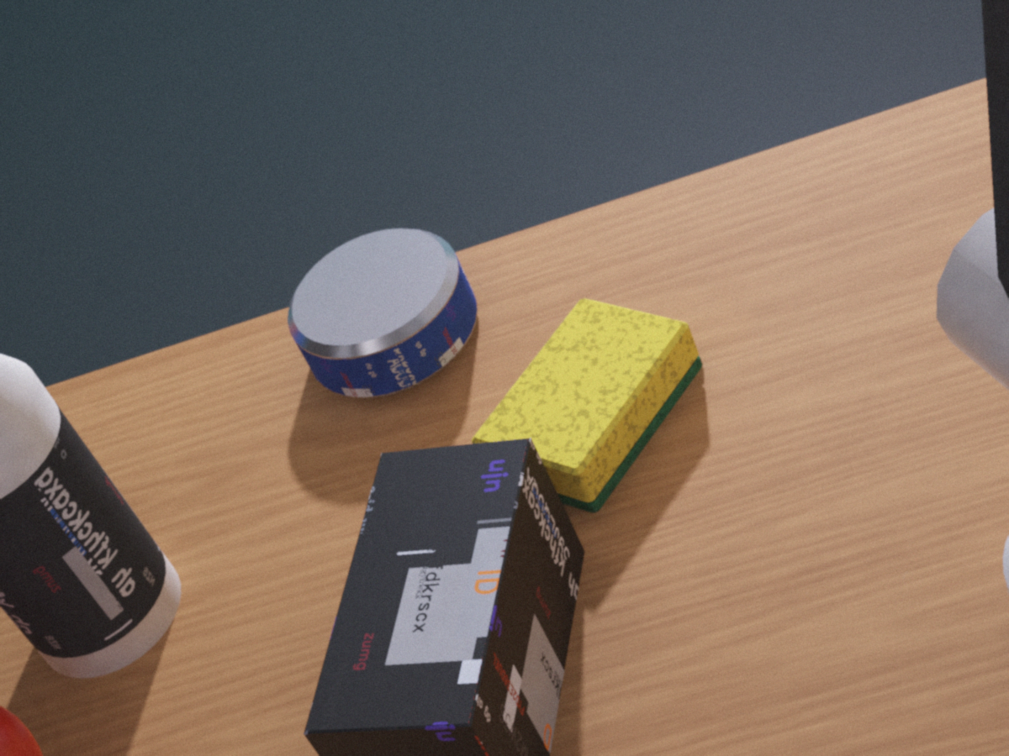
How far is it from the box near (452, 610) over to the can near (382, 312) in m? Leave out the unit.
0.22
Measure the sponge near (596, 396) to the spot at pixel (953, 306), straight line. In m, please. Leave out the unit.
0.23
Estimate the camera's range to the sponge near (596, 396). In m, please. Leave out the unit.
0.77
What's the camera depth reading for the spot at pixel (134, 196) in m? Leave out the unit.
2.45
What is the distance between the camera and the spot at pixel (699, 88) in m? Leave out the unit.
2.21
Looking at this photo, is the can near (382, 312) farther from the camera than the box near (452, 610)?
Yes
